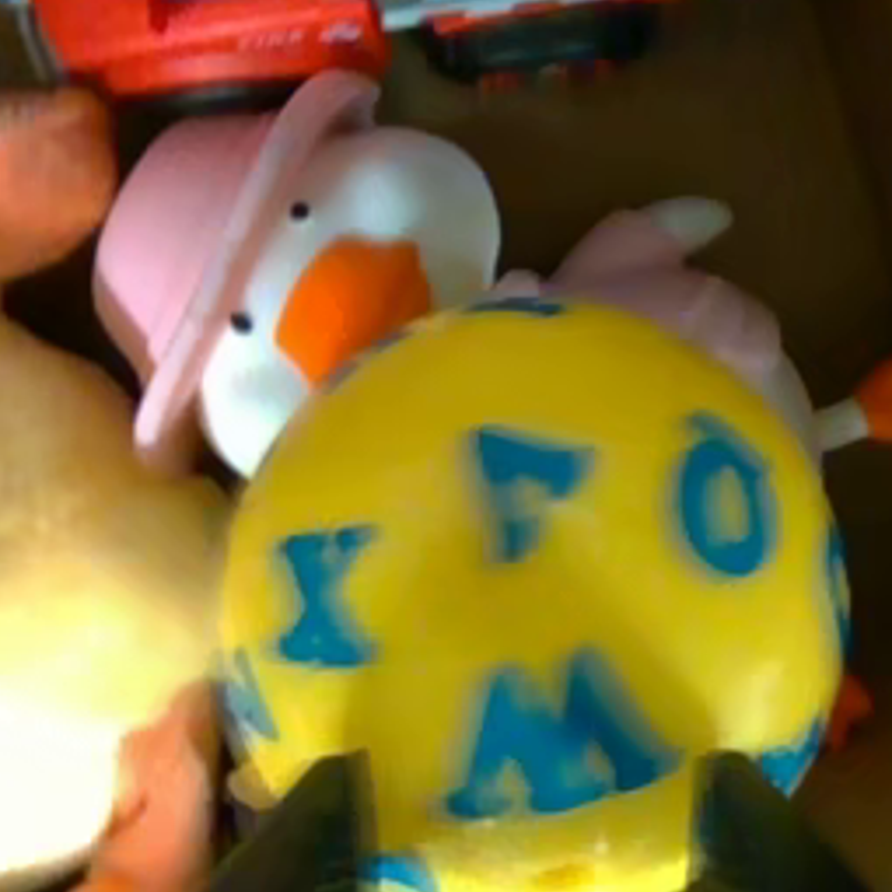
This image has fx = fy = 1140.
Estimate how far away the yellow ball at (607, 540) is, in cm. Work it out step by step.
Real span ≈ 4.9 cm
Edges: (373, 768), (757, 396)
Apparent span = √((757 − 373)² + (768 − 396)²) = 535 px
Distance = focal length × real span / apparent span = 1140 × 4.9 / 535 = 10.4 cm
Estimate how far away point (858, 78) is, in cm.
17.4
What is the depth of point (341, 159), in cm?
13.8
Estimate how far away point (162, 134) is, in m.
0.15
